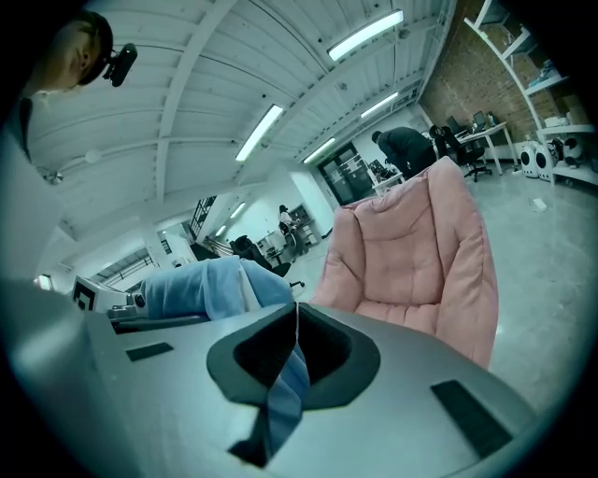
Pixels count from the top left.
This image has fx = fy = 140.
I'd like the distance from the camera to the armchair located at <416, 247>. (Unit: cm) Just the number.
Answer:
46.5
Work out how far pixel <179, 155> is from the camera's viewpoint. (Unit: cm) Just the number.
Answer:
170.4
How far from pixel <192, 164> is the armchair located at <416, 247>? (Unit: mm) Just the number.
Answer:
3270
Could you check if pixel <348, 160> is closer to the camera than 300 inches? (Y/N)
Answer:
Y
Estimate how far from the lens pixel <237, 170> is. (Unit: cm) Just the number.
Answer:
331.4
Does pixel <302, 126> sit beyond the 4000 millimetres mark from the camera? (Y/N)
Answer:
N
